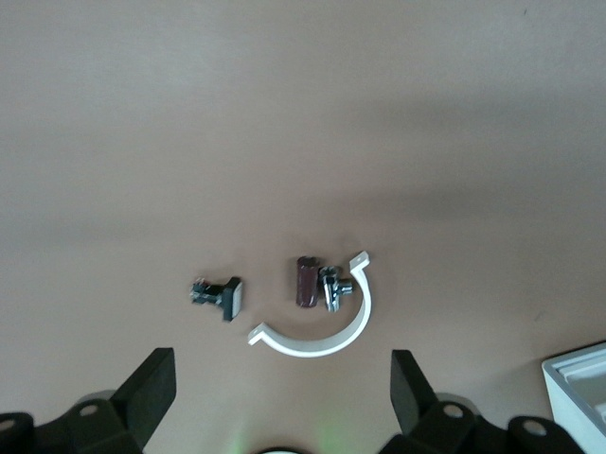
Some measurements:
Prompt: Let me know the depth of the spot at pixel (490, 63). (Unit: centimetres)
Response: 38.6 cm

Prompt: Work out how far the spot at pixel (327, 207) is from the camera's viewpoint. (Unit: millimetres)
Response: 447 mm

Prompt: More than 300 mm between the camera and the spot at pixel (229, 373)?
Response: yep

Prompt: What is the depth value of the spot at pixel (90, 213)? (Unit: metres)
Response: 0.447 m

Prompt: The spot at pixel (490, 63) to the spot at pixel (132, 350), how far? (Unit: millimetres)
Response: 585 mm

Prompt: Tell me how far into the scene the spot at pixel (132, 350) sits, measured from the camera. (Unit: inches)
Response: 20.8 in

